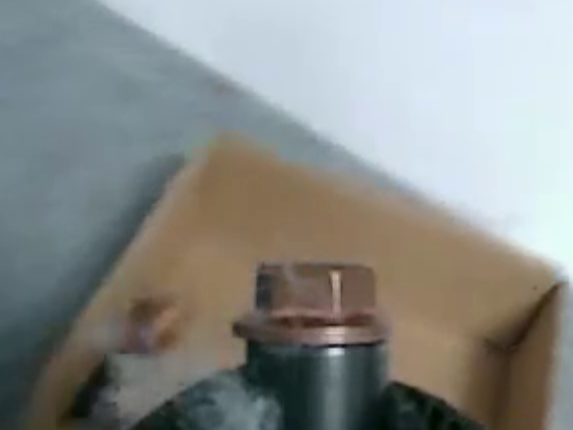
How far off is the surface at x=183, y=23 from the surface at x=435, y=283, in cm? 20.3 centimeters
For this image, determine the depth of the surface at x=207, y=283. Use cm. 37.6 centimeters
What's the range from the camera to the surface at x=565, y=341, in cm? 40.8 centimeters
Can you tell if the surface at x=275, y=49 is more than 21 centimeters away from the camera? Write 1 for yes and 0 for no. 1
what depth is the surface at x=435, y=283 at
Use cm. 37.4 centimeters
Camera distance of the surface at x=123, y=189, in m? 0.405 meters
